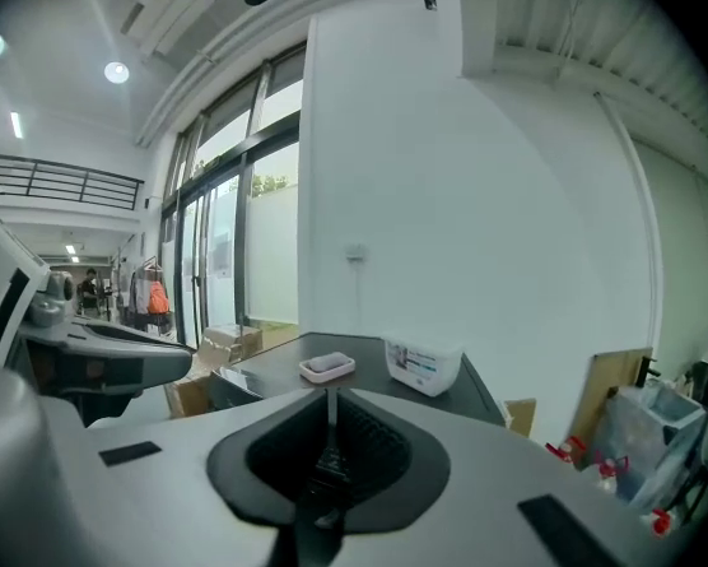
**I'm trying to tell which is farther from the camera, point (x=481, y=264) or point (x=231, y=205).**
point (x=231, y=205)

**What is the depth value of point (x=446, y=382) in metres?**
0.304 m

**Depth reading at point (x=345, y=173) in metres?**
1.104 m

**Depth to point (x=186, y=386), please. (Unit: metres)**
0.833 m

**Do you think point (x=348, y=381) or point (x=261, y=244) is closer to the camera?**
point (x=348, y=381)

**Based on this photo, what's the distance between point (x=231, y=205) and point (x=261, y=244) in metres?**
0.809 m

